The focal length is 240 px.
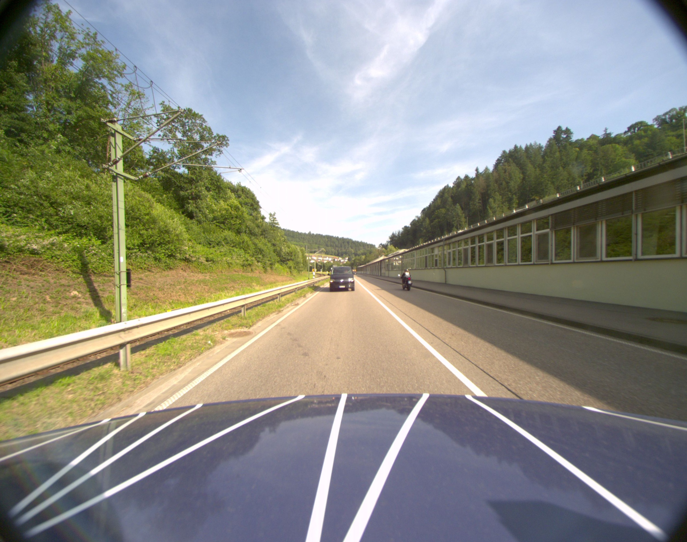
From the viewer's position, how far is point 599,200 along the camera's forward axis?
8363mm

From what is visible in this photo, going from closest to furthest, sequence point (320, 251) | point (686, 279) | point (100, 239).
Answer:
point (686, 279)
point (100, 239)
point (320, 251)

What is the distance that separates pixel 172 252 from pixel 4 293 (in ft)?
34.6

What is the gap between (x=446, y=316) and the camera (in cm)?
822

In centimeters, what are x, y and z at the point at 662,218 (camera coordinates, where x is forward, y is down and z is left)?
(752, -173, -990)

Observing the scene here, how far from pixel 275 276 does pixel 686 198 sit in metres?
42.5

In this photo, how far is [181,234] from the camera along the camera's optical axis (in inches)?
839

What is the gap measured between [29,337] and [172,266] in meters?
11.8

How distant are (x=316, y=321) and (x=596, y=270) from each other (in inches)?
399

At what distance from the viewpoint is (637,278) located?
7.42 metres

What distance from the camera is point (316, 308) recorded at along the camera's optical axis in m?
11.0

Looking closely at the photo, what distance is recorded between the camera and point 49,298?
34.5 feet

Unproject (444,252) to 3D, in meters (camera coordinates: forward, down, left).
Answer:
(21.40, -1.84, -8.82)

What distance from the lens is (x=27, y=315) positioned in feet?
30.0

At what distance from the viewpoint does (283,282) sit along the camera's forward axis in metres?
40.8

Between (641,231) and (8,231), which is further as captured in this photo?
(8,231)

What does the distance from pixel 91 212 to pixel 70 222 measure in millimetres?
2469

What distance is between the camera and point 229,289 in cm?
2297

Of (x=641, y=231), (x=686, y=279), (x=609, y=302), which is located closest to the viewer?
(x=686, y=279)

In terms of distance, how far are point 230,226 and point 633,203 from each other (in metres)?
50.7

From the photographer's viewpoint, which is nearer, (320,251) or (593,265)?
(593,265)

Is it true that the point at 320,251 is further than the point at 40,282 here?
Yes

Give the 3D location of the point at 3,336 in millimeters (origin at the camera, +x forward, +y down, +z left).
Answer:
(7877, 2041, 11150)
